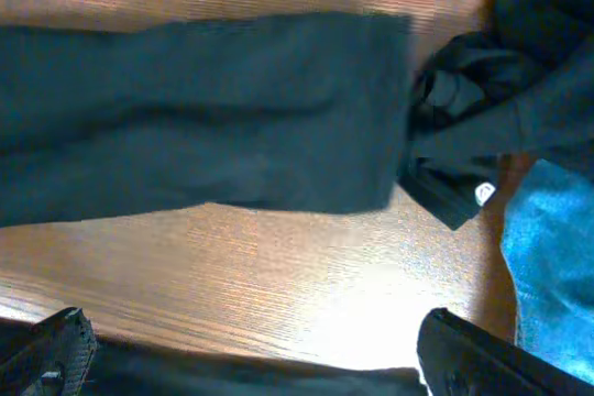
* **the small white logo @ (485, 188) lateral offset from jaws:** Right 6.7 in
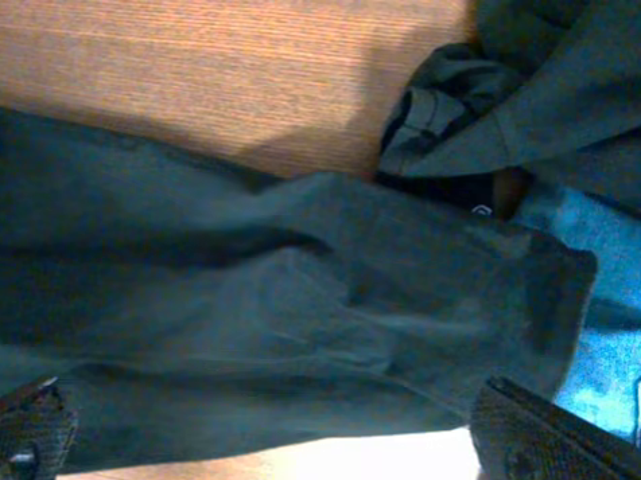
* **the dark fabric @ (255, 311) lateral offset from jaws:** Left 0.5 in
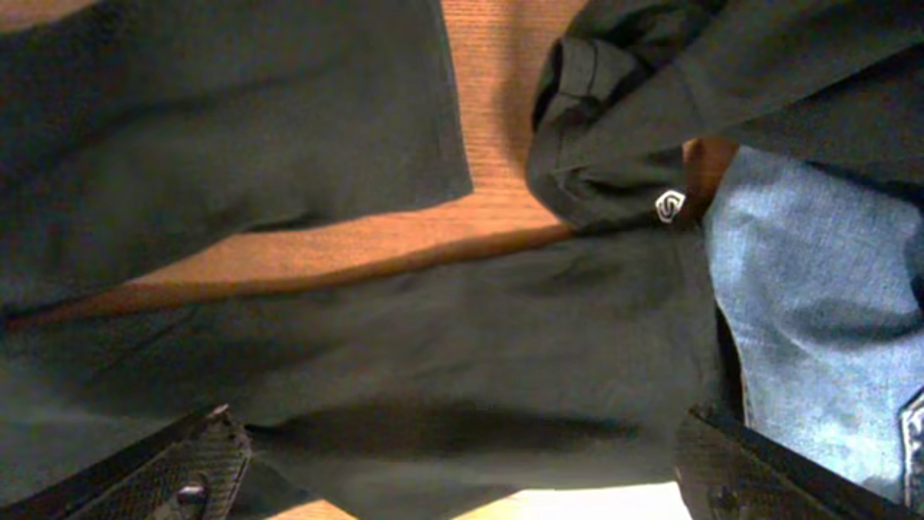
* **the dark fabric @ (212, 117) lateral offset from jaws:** Left 5.5 in
